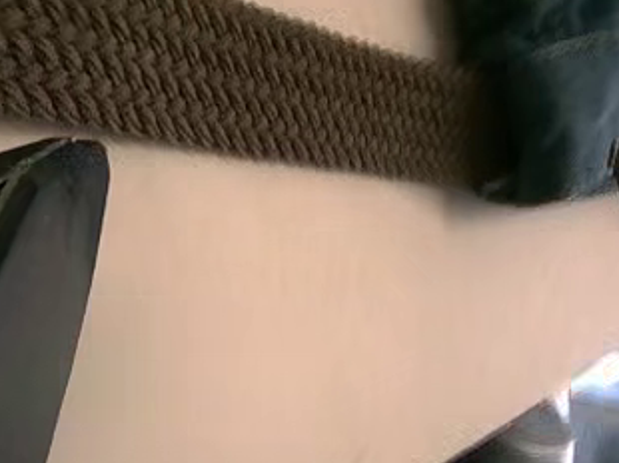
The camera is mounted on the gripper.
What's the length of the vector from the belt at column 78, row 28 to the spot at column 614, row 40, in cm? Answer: Best guess: 14.1 centimeters.
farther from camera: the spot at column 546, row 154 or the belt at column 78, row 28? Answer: It would be the spot at column 546, row 154.
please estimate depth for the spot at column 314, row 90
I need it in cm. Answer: Somewhere near 15.9 centimeters.
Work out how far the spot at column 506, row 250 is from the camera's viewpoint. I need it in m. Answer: It's roughly 0.215 meters from the lens.
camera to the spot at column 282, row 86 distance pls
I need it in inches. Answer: The depth is 6.0 inches.
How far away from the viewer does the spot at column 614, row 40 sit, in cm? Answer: I'd say 19.9 centimeters.
